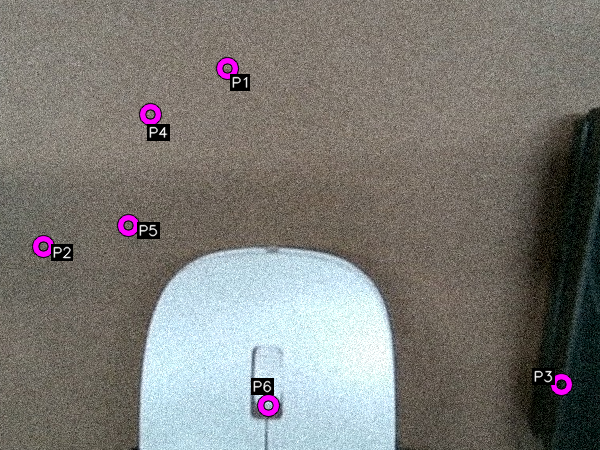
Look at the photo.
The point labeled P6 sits 13 cm from the camera.
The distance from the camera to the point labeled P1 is 14 cm.
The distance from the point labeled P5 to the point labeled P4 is 3 cm.
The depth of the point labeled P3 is 13 cm.
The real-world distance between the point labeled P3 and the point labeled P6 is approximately 7 cm.
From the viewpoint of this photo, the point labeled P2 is 15 cm away.
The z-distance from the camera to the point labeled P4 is 14 cm.
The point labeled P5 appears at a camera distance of 15 cm.
